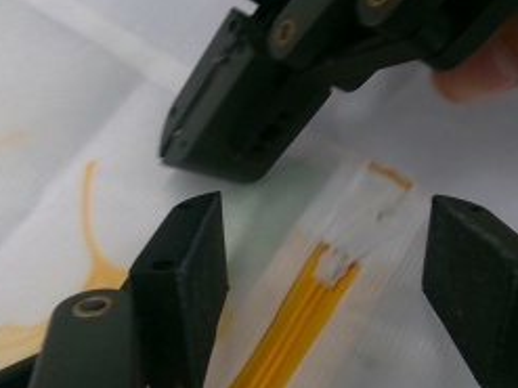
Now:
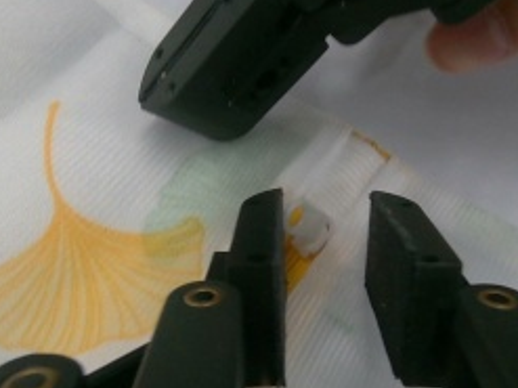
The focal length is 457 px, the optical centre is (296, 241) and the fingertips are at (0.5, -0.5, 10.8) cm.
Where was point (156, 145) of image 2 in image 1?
[181, 194]
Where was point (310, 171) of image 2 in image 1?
[331, 206]
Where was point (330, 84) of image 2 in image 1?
[348, 115]
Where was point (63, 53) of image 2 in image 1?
[96, 114]
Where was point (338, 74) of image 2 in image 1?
[356, 106]
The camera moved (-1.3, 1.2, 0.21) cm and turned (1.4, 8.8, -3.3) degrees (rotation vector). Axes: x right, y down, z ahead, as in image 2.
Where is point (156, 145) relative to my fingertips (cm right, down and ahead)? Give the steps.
Same point in image 1: (181, 194)
Lens distortion: small
With the camera's turn undone = (181, 194) rotated by (-1.4, -8.8, 3.3) degrees = (106, 194)
Shift in x = 106 - 156 = -50 px
Pixels from centre = 106 - 296 = -190 px
Depth = (focal length * move right - pixels from centre * move ahead) / shift = (457 * (-1.3) - (-190) * 0.21) / (-50) = (-594.1 - (-39.9)) / (-50) = -554.2 / (-50) = 11.1 cm
Right of the camera = (x - centre x) * depth / focal length = (156 - 296) * 11.1 / 457 = -3.4 cm
Down from the camera = (y - centre y) * depth / focal length = (145 - 241) * 11.1 / 457 = -2.3 cm
Offset = (right, down, depth) - fingertips = (-3.4, -2.3, 11.1) - (0.5, -0.5, 10.8) = (-3.9, -1.8, 0.3) cm
Is that point where the fingertips would close? maybe
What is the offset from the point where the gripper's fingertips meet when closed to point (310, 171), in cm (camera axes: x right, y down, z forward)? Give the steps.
Same point in image 1: (331, 206)
Lens distortion: small
With the camera's turn undone = (331, 206) rotated by (-1.4, -8.8, 3.3) degrees = (262, 217)
Shift in x = 262 - 310 = -48 px
Pixels from centre = 262 - 296 = -34 px
Depth = (focal length * move right - pixels from centre * move ahead) / shift = (457 * (-1.3) - (-34) * 0.21) / (-48) = (-594.1 - (-7.14)) / (-48) = -586.96 / (-48) = 12.2 cm
Right of the camera = (x - centre x) * depth / focal length = (310 - 296) * 12.2 / 457 = 0.4 cm
Down from the camera = (y - centre y) * depth / focal length = (171 - 241) * 12.2 / 457 = -1.9 cm
Offset = (right, down, depth) - fingertips = (0.4, -1.9, 12.2) - (0.5, -0.5, 10.8) = (-0.1, -1.4, 1.4) cm
Is that point where the fingertips would close? no
